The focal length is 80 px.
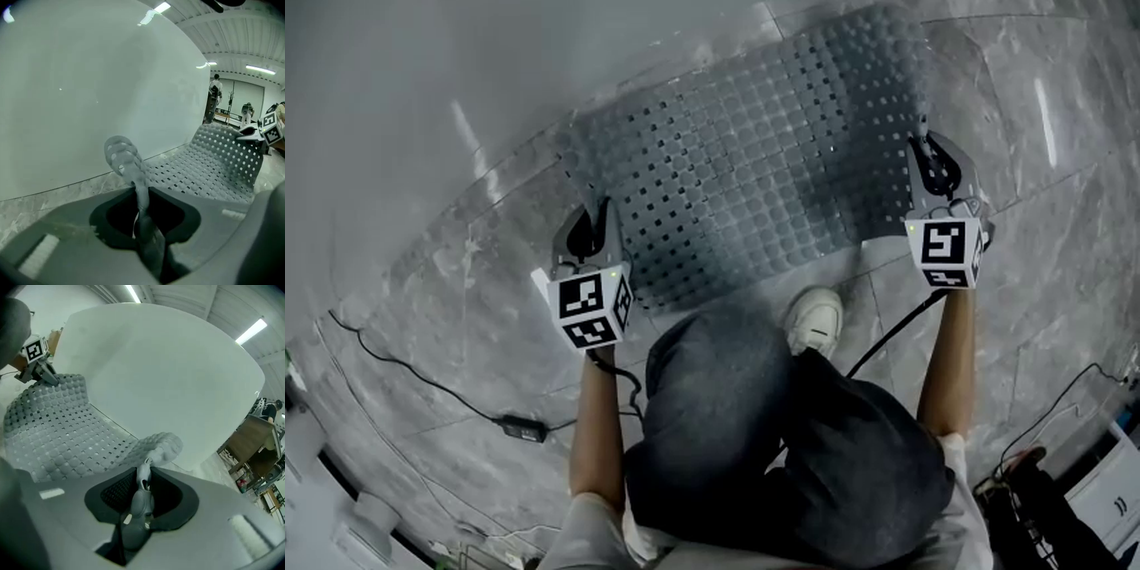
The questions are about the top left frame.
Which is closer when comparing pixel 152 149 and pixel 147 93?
pixel 147 93

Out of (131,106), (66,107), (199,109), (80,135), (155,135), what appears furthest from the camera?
(199,109)

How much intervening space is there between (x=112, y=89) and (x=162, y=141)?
265 mm

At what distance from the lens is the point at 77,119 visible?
0.148 metres

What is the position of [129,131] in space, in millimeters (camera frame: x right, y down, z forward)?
(-36, -33, 237)

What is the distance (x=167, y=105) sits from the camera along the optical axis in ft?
0.955

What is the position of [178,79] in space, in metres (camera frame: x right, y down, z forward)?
(0.145, -0.251, 0.274)

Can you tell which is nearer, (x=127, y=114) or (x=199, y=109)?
(x=127, y=114)

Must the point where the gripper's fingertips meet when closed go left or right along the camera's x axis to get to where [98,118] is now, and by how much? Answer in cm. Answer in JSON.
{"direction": "left", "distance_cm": 10.5}

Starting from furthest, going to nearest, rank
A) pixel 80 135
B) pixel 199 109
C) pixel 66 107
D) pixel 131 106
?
pixel 199 109 → pixel 131 106 → pixel 80 135 → pixel 66 107

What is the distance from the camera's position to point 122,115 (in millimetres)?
207

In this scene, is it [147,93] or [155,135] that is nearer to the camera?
[147,93]

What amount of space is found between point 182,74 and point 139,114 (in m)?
0.267

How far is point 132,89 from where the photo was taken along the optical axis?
0.194 metres

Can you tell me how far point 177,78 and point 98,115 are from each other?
0.318 meters

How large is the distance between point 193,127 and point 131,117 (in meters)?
0.441

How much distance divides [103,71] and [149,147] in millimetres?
273

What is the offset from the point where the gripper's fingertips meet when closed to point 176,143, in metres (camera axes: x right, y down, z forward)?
(0.174, -0.049, 0.314)

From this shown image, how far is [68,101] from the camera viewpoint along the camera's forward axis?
0.124 meters

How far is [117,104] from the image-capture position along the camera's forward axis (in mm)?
188

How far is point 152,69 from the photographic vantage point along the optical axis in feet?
0.661

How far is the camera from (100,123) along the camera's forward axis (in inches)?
7.05

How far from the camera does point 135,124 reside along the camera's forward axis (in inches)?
9.49

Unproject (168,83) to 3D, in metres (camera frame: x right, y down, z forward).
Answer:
(0.091, -0.206, 0.254)

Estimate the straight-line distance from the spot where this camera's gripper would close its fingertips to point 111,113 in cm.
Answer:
16.7

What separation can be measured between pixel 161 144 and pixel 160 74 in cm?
25.7
